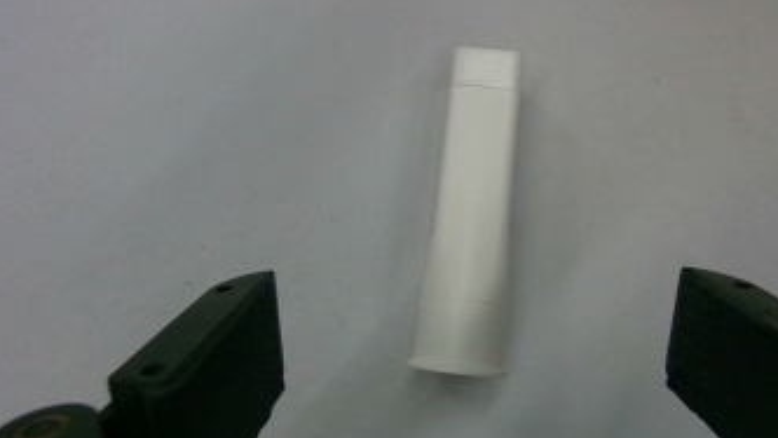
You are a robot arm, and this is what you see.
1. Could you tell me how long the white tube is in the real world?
around 0.095 meters
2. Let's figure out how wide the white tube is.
around 0.021 meters
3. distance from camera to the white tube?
around 0.143 meters
